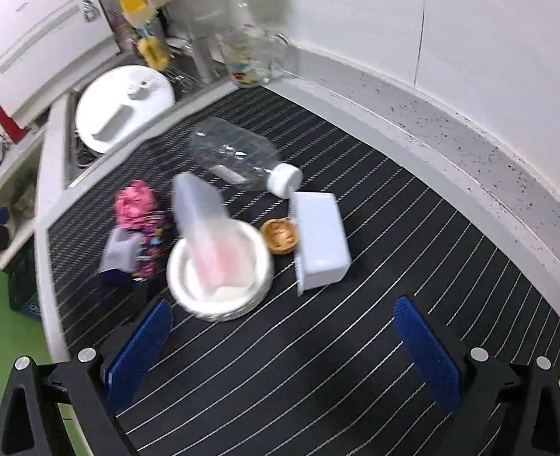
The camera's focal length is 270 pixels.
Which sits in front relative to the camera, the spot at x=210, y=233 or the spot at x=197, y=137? spot at x=210, y=233
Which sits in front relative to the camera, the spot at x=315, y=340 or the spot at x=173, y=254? spot at x=315, y=340
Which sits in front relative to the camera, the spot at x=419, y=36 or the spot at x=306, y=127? spot at x=419, y=36
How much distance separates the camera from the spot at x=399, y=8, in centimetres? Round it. 19
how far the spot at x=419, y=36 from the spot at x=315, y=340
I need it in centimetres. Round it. 32
